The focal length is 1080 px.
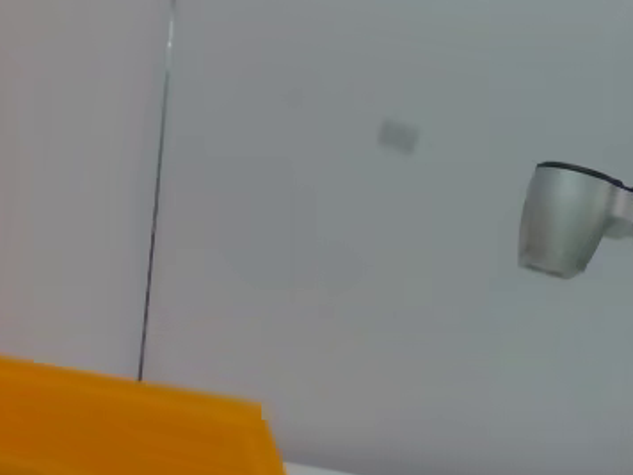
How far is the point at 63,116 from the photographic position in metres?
0.77

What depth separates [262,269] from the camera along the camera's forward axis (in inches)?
35.09

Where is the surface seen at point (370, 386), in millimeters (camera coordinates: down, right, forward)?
(118, 43, 867)

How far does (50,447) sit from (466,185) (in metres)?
0.40

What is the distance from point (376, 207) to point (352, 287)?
6.7 cm

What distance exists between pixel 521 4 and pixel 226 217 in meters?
0.29

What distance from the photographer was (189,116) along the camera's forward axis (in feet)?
2.96

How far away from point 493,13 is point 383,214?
0.18 metres

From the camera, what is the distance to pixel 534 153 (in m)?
0.83

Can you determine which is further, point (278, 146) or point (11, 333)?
point (278, 146)

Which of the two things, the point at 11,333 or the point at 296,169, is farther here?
the point at 296,169

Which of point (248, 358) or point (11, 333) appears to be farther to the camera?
point (248, 358)

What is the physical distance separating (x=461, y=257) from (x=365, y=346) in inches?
4.13

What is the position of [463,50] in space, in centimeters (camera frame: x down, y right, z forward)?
(-14.7, 11.5, 84.0)

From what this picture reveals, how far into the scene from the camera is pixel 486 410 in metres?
0.84

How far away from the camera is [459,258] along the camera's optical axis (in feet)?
2.78

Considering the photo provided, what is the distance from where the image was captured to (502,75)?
0.83 metres

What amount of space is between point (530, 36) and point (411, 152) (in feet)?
0.42

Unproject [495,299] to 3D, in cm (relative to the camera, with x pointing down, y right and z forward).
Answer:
(4.8, 13.9, 84.0)

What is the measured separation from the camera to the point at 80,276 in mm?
825

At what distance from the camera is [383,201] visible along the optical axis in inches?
33.99
